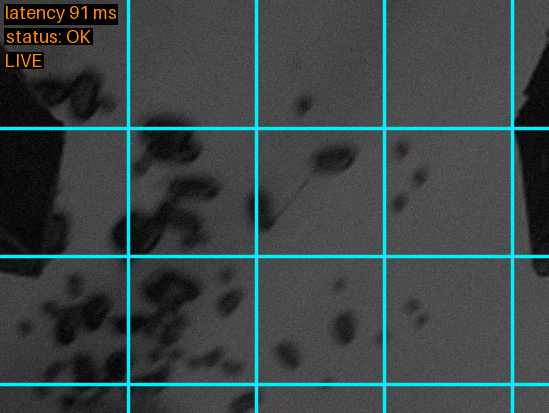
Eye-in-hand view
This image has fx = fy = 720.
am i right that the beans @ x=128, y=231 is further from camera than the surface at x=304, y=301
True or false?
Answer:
false
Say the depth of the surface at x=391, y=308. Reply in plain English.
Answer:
From where the picture was taken, the surface at x=391, y=308 is about 11.9 inches away.
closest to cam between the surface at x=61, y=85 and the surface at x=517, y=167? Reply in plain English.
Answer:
Of the surface at x=61, y=85 and the surface at x=517, y=167, the one in front from the camera's view is the surface at x=61, y=85.
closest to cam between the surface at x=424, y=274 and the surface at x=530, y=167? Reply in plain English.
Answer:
In the depth comparison of the surface at x=424, y=274 and the surface at x=530, y=167, the closer one is the surface at x=530, y=167.
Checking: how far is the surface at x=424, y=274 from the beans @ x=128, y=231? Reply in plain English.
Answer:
In the real scene, the surface at x=424, y=274 and the beans @ x=128, y=231 are separated by 4.8 inches, point to point.
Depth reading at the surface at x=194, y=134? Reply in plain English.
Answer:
The distance from the camera to the surface at x=194, y=134 is 8.9 inches.
